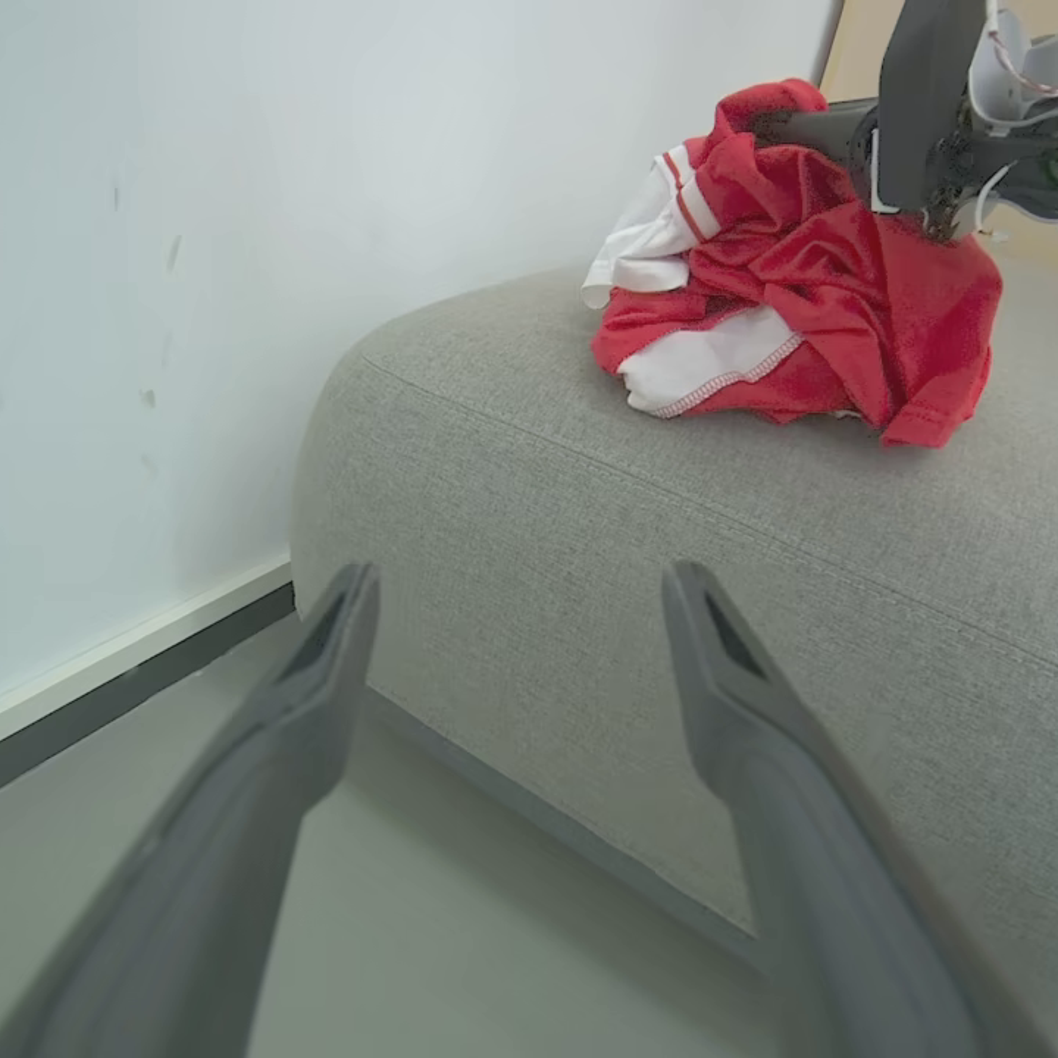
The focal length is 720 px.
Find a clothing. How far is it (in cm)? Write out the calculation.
Location: (822, 296)
Edge pixels: (649, 176), (935, 447)
Apparent size = sqrt((935 - 649)^2 + (447 - 176)^2) = 394 px
True size ≈ 20.4 cm
Depth = focal length * true size / apparent size = 720 * 20.4 / 394 = 37.3 cm
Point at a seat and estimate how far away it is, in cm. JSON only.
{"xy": [972, 557], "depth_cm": 32.2}
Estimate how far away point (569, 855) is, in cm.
53.6
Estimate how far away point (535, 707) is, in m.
0.415
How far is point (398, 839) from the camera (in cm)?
52.7
